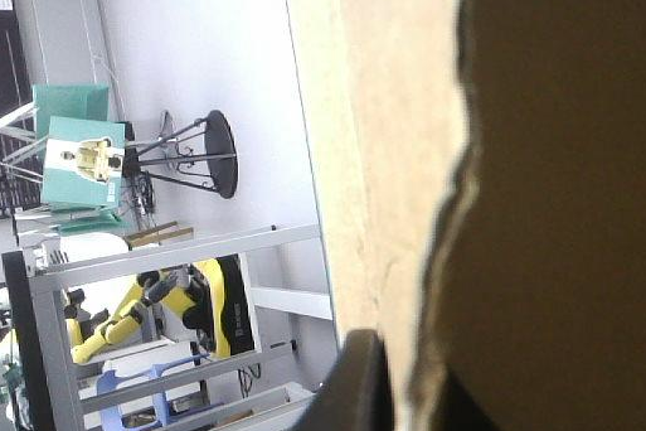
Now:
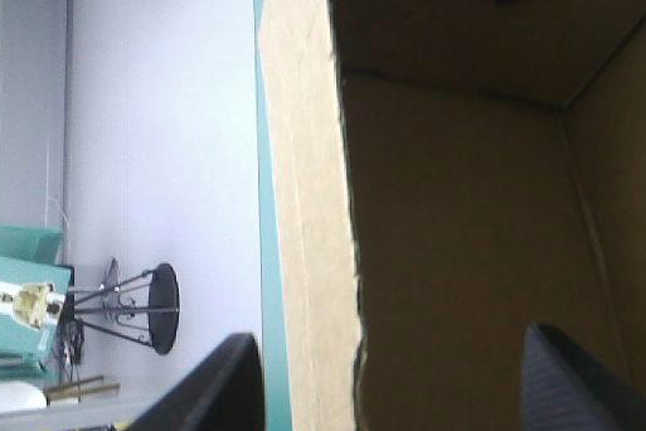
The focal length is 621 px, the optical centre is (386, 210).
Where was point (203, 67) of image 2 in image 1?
out of view
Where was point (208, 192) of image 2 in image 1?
[245, 29]
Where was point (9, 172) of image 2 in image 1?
[48, 29]
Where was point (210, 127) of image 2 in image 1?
out of view
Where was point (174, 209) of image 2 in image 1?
[215, 53]
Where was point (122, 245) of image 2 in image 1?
[173, 97]
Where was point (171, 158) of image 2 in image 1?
out of view
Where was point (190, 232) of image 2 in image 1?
[234, 75]
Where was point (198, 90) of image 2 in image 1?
out of view
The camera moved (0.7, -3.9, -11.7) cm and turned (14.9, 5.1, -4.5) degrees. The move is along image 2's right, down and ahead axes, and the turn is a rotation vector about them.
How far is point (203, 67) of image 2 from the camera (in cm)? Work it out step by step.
In image 1: out of view, so can't triangulate
Estimated depth ≈ 293.0 cm
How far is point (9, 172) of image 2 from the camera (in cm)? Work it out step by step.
In image 1: (48, 29)
Lens distortion: small
Without the rotation = (48, 29) rotated by (-14.9, -5.1, 4.5) degrees = (0, 163)
Disparity in x = 0 - 9 = -9 px, too small to triangulate
Estimated depth ≈ 424.0 cm
